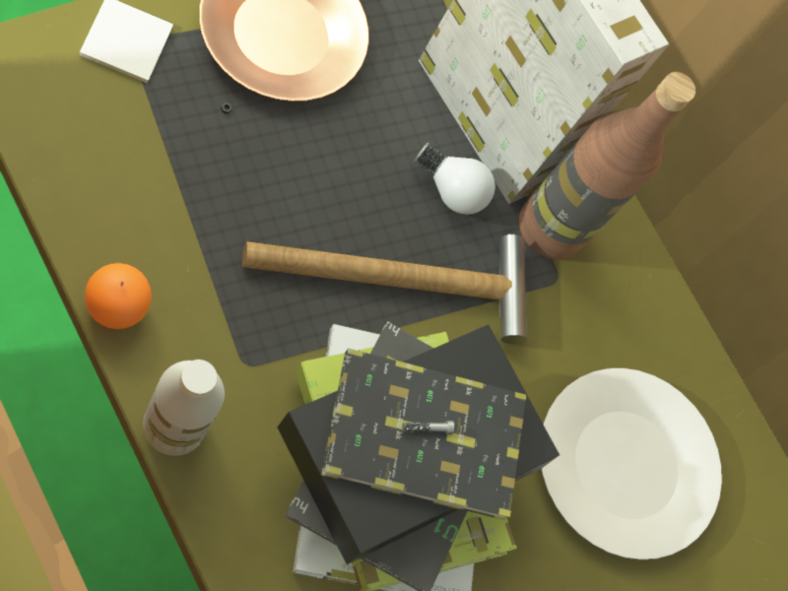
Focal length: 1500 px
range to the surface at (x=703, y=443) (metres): 1.5
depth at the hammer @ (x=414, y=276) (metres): 1.5
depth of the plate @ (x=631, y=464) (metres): 1.5
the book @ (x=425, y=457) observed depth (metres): 1.3
